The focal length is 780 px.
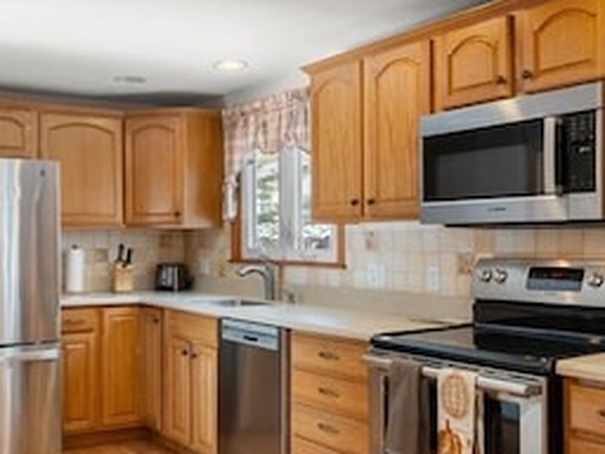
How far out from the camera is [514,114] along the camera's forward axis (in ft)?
9.18

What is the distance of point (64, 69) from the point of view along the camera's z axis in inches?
169

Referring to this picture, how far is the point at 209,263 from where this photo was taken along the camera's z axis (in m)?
5.18

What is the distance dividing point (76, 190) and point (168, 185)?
1.92 ft

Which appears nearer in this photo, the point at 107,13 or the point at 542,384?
the point at 542,384

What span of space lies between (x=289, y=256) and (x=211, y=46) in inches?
51.5

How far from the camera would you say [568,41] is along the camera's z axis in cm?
269

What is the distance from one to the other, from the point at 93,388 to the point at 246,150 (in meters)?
1.72

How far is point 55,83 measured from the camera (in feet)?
15.3

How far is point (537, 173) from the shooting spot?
8.91 feet

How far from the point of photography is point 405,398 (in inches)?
108

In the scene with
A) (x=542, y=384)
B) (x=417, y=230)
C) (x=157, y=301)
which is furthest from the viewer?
(x=157, y=301)

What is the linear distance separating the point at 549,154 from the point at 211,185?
9.03 ft

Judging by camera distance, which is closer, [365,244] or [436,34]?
[436,34]

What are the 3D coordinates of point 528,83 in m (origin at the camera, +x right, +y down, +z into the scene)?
(0.77, -0.50, 2.81)

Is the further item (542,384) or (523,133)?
(523,133)

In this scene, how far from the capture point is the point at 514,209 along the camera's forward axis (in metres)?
2.80

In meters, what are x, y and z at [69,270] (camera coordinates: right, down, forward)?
(-1.53, 0.29, 4.92)

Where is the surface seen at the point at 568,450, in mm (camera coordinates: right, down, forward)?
(761, 650, 2337)

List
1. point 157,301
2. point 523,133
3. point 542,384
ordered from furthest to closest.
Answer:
point 157,301 → point 523,133 → point 542,384

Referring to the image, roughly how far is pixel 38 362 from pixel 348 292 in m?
1.73

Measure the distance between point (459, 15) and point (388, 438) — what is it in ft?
5.24

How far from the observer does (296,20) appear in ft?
11.5
